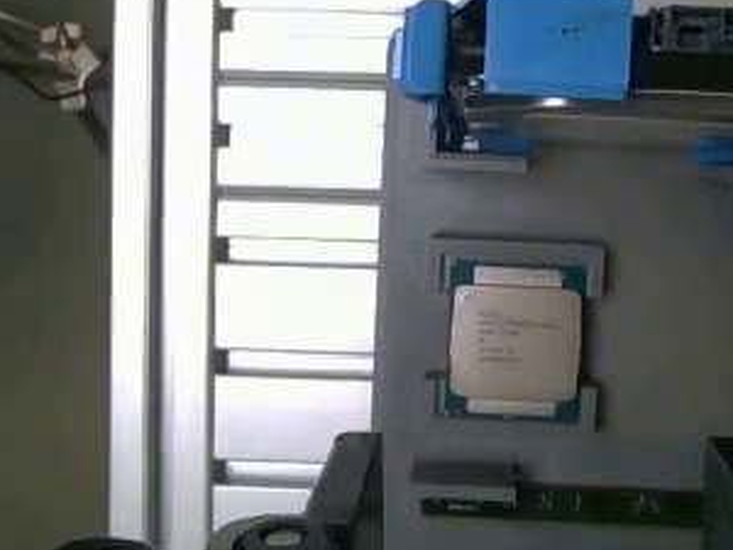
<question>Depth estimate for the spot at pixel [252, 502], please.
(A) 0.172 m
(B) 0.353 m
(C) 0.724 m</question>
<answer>(B) 0.353 m</answer>
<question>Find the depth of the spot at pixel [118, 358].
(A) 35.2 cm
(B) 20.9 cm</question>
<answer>(A) 35.2 cm</answer>
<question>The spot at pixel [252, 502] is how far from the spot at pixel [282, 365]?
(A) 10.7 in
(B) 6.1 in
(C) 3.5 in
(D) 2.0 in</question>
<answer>(D) 2.0 in</answer>
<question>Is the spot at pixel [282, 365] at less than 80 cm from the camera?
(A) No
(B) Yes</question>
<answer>(B) Yes</answer>
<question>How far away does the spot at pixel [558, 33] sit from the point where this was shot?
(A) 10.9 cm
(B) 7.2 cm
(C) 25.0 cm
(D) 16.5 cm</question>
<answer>(D) 16.5 cm</answer>
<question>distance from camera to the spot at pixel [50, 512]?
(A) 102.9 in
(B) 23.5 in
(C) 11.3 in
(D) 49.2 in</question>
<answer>(D) 49.2 in</answer>
